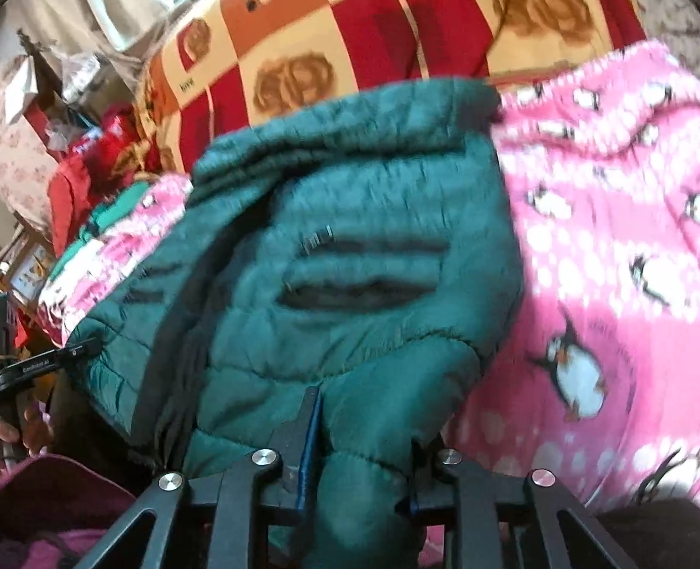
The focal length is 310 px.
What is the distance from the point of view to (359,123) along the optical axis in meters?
0.329

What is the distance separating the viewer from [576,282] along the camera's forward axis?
0.161 meters

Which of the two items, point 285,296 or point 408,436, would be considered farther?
point 285,296

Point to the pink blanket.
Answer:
(623,262)

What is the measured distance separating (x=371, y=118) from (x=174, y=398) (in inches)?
13.94

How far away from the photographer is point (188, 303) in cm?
24.7

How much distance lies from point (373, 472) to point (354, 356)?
0.276 ft

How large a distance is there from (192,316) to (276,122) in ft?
1.141

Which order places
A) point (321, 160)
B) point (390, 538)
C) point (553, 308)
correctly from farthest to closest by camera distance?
point (321, 160), point (553, 308), point (390, 538)

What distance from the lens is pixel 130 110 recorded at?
0.742 metres

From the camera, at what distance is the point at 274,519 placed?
0.059m

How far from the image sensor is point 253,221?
298 millimetres

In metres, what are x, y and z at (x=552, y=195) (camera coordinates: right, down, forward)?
(0.172, -0.081, 0.220)

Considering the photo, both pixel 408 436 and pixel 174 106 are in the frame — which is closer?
pixel 408 436

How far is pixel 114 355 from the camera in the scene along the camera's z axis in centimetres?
24.1

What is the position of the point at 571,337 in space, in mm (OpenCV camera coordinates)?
(127, 27, 144)

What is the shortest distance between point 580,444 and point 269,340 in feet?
0.632

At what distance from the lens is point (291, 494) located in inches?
2.48
